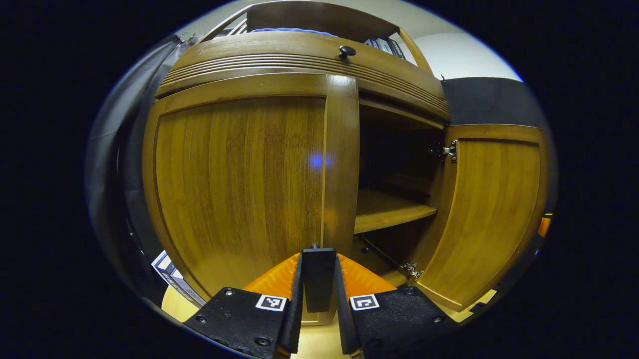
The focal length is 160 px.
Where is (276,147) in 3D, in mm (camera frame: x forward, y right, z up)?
(138, -39, 36)

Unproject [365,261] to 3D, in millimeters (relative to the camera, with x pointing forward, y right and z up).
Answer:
(507, 171, -329)

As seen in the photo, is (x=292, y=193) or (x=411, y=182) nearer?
(x=292, y=193)

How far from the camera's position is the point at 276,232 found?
0.151 meters

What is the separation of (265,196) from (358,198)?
1.041 feet

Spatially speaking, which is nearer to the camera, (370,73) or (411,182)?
(370,73)

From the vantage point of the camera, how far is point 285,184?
0.146 metres

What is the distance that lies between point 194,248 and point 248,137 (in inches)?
6.70

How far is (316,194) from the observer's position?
15.2 cm

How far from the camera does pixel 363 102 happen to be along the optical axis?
19.2cm

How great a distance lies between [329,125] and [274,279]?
0.150 metres

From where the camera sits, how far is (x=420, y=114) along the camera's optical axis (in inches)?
8.82

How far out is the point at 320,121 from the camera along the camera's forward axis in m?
0.139

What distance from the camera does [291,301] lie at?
6.3 centimetres

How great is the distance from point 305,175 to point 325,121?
0.060 meters

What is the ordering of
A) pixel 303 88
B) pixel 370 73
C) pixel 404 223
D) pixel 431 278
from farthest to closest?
pixel 404 223, pixel 431 278, pixel 370 73, pixel 303 88

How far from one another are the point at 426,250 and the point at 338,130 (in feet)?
1.312

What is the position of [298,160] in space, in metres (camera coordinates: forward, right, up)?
(0.143, -0.019, 0.023)

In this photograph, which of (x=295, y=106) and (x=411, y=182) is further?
(x=411, y=182)

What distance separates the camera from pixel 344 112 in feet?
0.453

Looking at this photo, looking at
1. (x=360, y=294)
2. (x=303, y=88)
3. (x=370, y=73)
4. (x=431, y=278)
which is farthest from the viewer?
(x=431, y=278)

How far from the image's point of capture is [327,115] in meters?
0.136

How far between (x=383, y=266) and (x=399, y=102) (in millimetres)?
552
